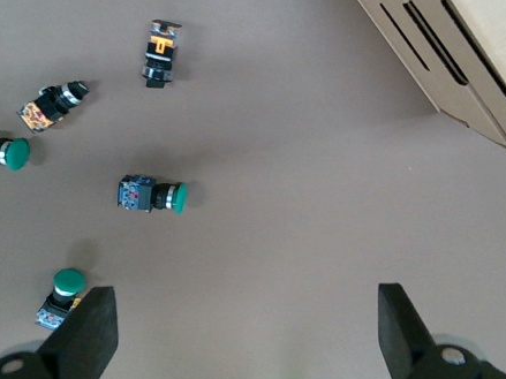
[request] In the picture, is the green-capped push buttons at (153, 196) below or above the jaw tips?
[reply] above
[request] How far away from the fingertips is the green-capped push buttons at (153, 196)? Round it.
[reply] 41 cm
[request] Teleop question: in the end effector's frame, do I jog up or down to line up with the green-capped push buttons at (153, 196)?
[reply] down
